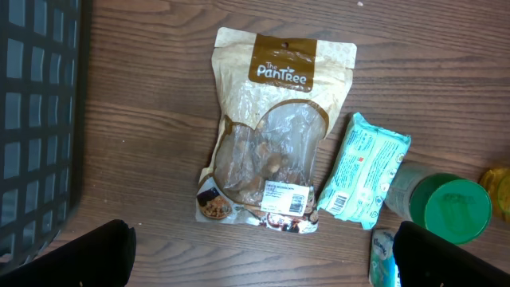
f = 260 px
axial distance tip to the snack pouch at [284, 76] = 21.1 cm
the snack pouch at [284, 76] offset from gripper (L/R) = Right: 3.0 cm
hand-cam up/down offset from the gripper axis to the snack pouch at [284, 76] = Up: 1.5 cm
